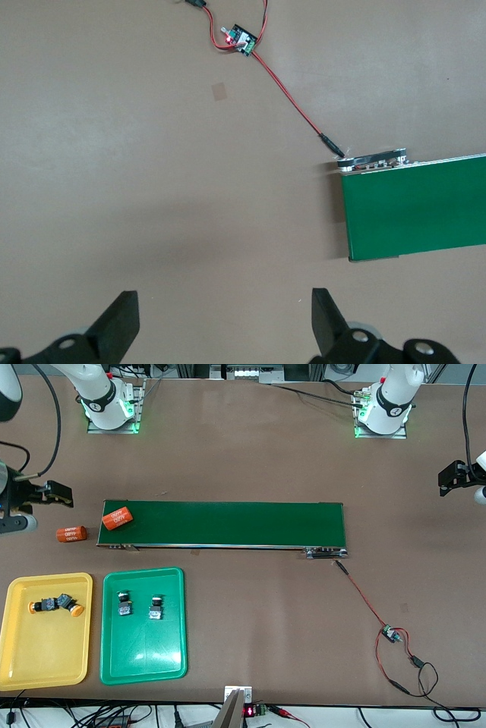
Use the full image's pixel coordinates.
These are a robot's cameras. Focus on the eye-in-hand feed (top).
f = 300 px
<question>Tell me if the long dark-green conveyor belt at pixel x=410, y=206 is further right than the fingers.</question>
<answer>yep</answer>
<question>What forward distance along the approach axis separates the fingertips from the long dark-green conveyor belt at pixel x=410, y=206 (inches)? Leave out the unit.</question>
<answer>12.5</answer>
